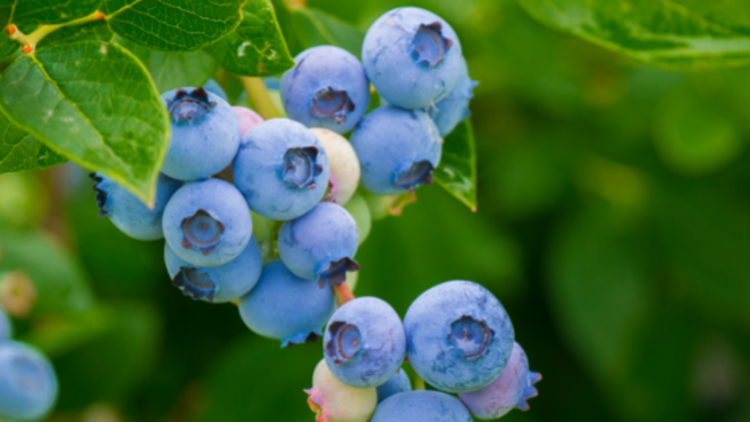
The blueberry at [458, 336] lies at roughly 0.150 m from the camera.
The vector from the blueberry at [458, 336] to the point at [358, 118] has a length of 0.044 m.
Of the pink-tinged berry at [339, 165] and the point at [141, 158], the one in front from the camera's view is the point at [141, 158].
From the viewpoint of this photo, the point at [552, 10] is 0.203 m away.
The depth at the point at [204, 215] is 0.150 m.
The straight-line distance between the pink-tinged berry at [339, 165] and the point at [141, 158] is 0.041 m.
The z-distance from the camera to the point at [358, 118] is 0.174 m.
